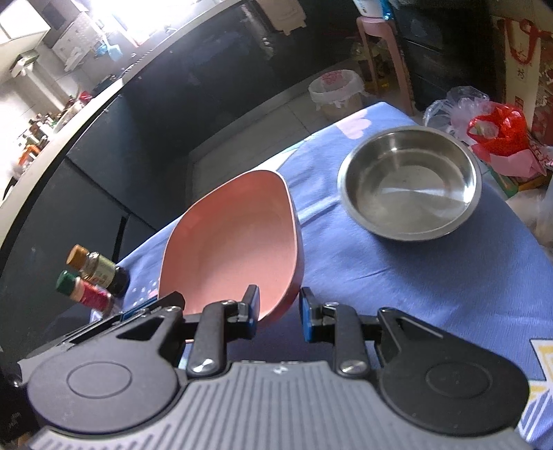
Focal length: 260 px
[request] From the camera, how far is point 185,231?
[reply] approximately 21.5 cm
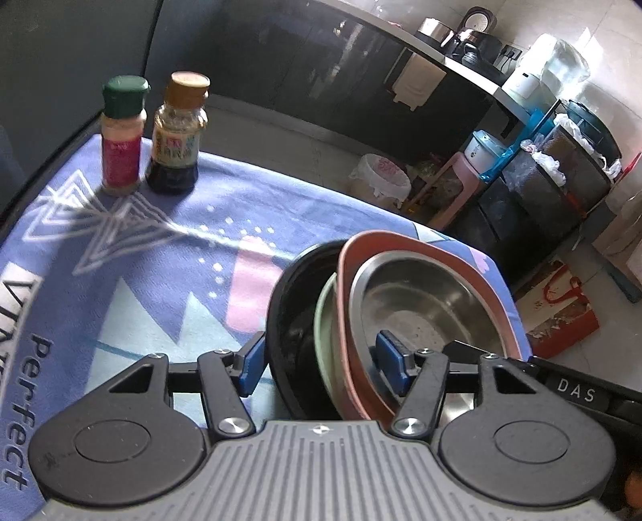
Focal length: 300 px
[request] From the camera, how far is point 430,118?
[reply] approximately 137.7 cm
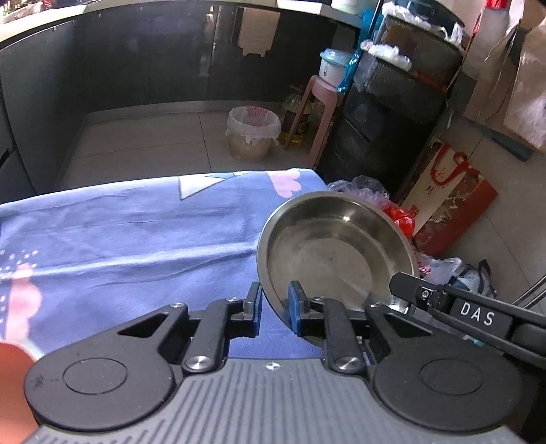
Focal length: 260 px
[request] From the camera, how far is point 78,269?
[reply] approximately 18.9 cm
